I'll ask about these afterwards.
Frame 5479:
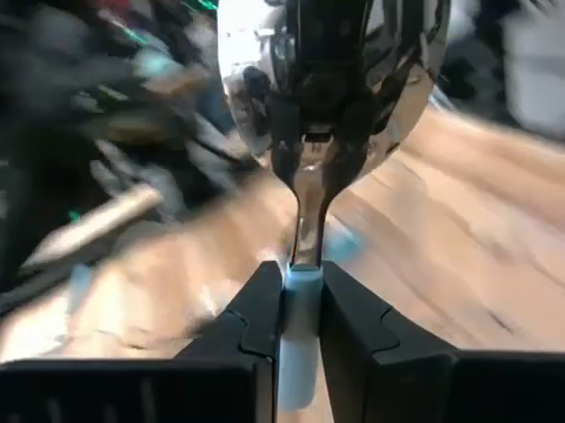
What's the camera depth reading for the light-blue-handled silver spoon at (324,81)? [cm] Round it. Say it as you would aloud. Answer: eight centimetres
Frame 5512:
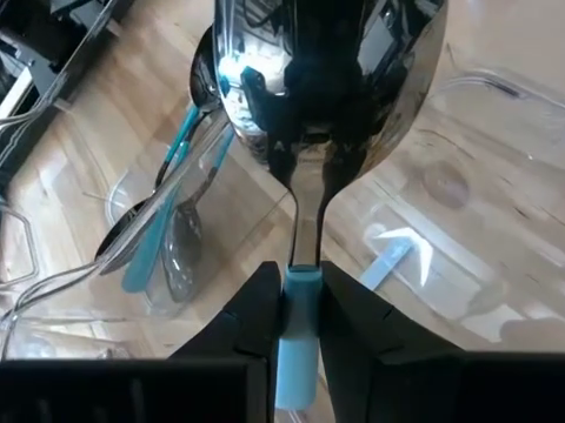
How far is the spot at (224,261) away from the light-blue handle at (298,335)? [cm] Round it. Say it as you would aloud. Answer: sixteen centimetres
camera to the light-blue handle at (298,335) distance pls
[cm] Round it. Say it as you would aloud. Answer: nine centimetres
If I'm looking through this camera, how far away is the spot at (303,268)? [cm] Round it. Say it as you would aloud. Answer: nine centimetres
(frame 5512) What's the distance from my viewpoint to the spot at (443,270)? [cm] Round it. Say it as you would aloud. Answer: eighteen centimetres
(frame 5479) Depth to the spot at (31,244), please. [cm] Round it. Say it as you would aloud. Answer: seventeen centimetres
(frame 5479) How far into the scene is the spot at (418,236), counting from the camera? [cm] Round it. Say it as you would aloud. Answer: forty centimetres
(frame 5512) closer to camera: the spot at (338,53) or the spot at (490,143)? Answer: the spot at (338,53)
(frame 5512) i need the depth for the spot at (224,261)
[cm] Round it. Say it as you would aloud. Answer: twenty-four centimetres
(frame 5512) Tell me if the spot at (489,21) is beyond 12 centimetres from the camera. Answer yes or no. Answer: yes
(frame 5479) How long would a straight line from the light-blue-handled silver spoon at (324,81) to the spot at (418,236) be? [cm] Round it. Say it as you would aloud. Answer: thirty-five centimetres
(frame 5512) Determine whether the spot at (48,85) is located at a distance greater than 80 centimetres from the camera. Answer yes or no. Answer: no
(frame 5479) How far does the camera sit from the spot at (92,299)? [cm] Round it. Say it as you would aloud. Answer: fifty-three centimetres
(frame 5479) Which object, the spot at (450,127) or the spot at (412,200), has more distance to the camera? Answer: the spot at (450,127)
